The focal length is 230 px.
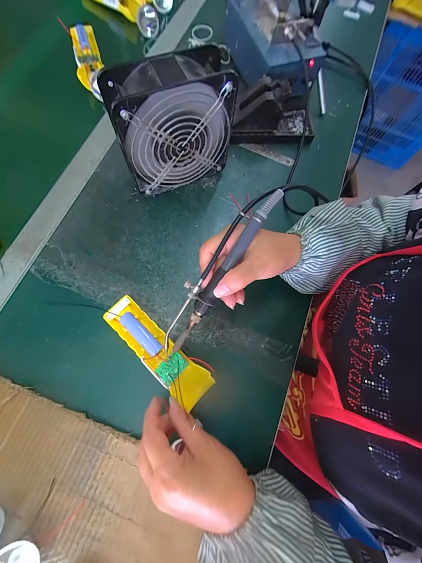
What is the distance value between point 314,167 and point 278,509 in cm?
49.7

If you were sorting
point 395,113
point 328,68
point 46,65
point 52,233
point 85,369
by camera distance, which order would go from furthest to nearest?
1. point 395,113
2. point 46,65
3. point 328,68
4. point 52,233
5. point 85,369

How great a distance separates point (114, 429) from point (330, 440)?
23.7cm

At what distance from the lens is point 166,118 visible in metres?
0.260

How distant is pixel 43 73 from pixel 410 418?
1240 millimetres

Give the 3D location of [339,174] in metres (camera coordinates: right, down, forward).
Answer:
(0.248, -0.208, 0.443)

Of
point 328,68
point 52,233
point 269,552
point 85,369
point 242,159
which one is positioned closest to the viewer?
point 269,552

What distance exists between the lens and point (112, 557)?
0.239 metres

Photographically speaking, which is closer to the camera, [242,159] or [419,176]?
[242,159]

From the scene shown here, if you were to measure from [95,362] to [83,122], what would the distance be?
106.3 centimetres

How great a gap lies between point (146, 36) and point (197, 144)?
0.394 m

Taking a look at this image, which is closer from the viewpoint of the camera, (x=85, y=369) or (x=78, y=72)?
(x=85, y=369)

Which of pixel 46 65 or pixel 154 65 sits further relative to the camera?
pixel 46 65

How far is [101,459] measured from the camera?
0.261 metres

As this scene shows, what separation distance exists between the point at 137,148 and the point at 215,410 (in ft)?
1.112

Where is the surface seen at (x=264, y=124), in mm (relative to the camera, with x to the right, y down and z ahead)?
(91, -269, 392)

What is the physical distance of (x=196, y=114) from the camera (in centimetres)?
27.0

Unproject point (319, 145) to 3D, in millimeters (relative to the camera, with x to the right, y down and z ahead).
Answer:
(198, -248, 417)

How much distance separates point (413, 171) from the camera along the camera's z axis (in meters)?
1.205

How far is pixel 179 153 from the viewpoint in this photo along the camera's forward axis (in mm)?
312

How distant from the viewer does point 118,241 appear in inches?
13.54

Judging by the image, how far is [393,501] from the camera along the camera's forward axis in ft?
0.542

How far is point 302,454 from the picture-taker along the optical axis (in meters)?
0.322
